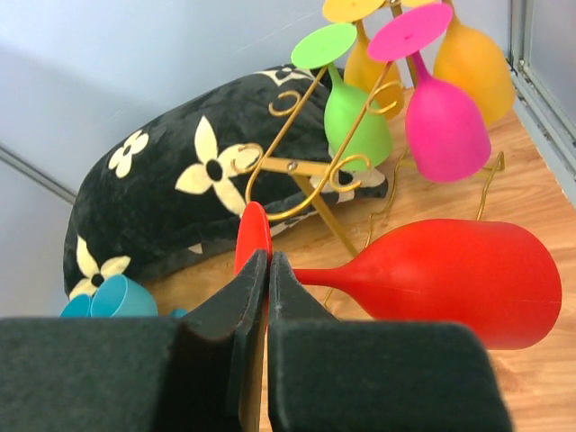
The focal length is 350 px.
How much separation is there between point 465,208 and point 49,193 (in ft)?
3.518

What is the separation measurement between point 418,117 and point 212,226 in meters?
0.382

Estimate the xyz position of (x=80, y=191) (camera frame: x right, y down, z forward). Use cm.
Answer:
(-43.0, -4.7, 72.9)

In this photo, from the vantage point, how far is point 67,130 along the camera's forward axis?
2.857 ft

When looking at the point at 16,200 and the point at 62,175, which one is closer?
the point at 16,200

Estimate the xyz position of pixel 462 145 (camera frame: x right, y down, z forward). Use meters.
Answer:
(0.184, -0.071, 0.362)

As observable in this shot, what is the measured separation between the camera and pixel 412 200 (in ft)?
2.021

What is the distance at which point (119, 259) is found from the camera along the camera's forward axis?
0.678 meters

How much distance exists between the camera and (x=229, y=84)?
641 mm

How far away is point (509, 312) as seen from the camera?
180 millimetres

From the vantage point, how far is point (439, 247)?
0.614 feet

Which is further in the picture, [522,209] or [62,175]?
[62,175]

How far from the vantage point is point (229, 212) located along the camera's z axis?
0.587 meters

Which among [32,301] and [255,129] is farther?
[32,301]

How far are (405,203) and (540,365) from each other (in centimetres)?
30.0

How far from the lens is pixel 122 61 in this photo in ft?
2.398

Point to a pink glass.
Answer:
(445, 126)

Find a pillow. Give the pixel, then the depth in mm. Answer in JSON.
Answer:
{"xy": [153, 208], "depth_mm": 619}

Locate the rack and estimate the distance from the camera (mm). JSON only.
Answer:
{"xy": [297, 171], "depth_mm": 300}

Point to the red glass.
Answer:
[450, 279]

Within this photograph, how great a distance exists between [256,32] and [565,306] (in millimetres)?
675
